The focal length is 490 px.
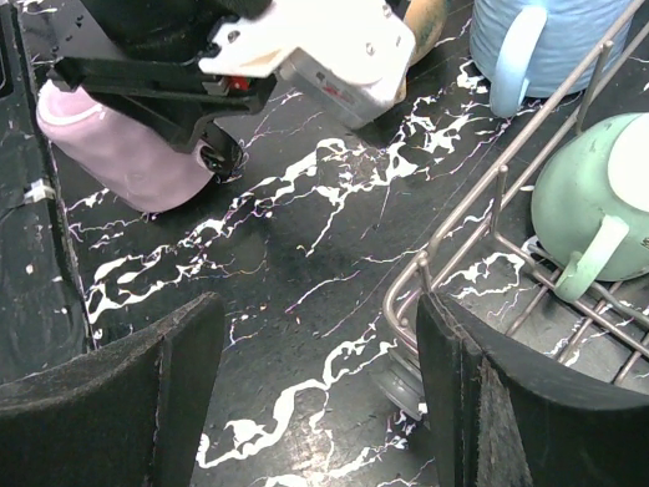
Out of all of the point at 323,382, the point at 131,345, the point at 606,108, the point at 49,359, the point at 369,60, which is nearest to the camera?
the point at 131,345

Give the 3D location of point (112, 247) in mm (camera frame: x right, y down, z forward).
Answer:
(-154, 3, 364)

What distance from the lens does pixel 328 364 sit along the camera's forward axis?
295 mm

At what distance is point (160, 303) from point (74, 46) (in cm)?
17.5

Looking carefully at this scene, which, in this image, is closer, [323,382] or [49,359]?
[323,382]

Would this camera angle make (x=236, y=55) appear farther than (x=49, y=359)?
No

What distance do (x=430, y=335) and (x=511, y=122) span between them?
0.242 metres

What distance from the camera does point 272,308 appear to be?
317 millimetres

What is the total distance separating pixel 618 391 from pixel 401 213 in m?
0.254

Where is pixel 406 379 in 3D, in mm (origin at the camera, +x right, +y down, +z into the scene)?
(46, 76, 272)

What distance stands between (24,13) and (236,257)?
0.374 m

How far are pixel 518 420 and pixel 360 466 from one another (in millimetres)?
220

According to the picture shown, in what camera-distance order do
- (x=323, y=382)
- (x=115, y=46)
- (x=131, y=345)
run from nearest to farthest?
(x=131, y=345) < (x=115, y=46) < (x=323, y=382)

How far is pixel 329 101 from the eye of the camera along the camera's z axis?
19.7cm

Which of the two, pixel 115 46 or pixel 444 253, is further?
pixel 444 253

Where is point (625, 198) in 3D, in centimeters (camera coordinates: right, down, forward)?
(13.7, -2.0, 21.5)

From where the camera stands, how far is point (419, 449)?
0.265m

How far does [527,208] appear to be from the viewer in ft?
0.988

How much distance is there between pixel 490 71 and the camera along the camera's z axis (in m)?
0.330

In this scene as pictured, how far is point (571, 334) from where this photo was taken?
268 millimetres

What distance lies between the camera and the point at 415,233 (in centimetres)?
31.2

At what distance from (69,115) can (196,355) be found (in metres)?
0.234

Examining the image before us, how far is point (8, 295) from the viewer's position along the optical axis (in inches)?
14.68
